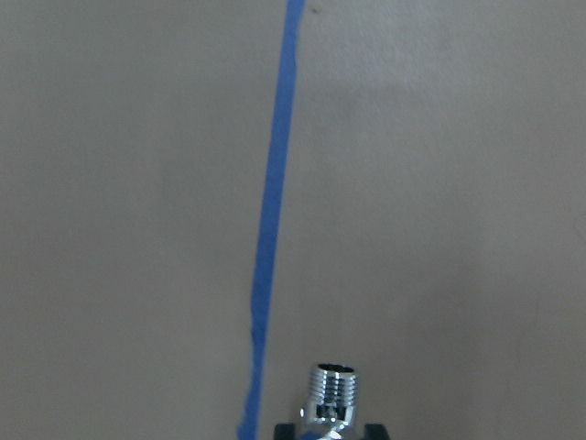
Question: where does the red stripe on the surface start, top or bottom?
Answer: the stripe is blue, not red, and it runs from top to bottom

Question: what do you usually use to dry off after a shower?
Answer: a towel

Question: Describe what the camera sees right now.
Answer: A plain greyish surface with a long blue stripe running down it, and a small silver threaded part at the bottom by the dark tips of the gripper.

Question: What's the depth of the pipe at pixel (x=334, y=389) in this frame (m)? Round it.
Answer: ~0.17m.

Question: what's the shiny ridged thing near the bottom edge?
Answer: a threaded metal pipe fitting

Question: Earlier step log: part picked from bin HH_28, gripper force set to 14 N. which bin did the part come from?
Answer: The part came from bin HH_28.

